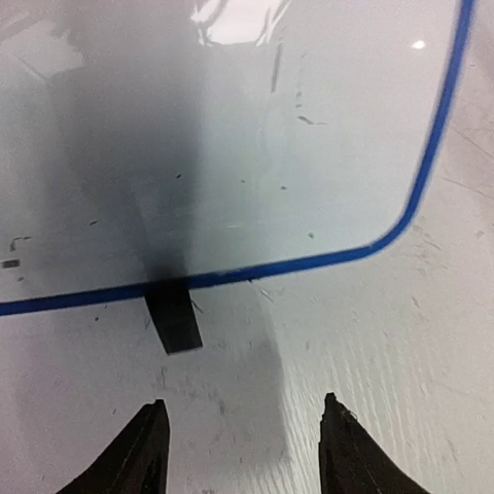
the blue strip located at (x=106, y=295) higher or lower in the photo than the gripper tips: higher
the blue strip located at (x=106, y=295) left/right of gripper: left
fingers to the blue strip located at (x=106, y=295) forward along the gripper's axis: 2 in
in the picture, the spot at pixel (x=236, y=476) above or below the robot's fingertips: below
